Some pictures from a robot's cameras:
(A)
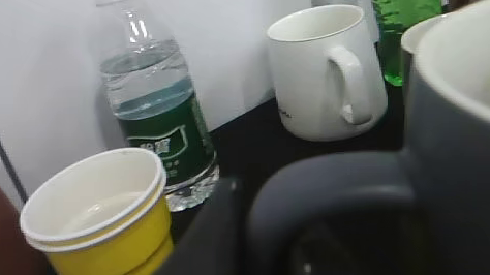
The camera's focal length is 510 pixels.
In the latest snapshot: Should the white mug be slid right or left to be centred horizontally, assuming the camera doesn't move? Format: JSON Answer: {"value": "left"}
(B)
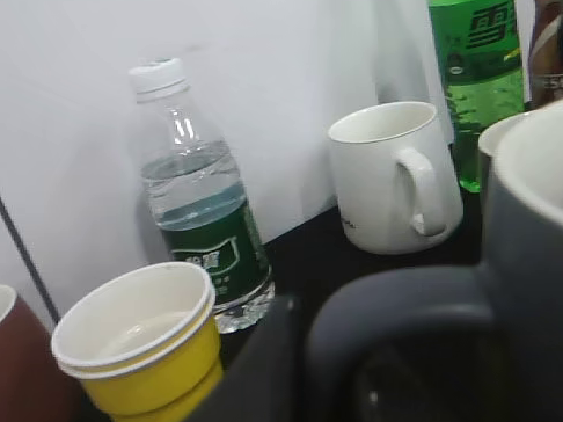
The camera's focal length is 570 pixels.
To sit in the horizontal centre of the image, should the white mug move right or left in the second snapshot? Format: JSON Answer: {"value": "left"}
